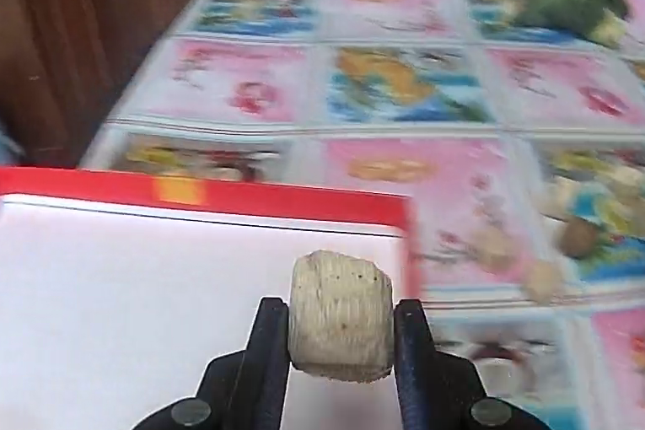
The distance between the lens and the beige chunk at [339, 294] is 0.11m.
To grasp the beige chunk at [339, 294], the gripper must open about 0.02m.
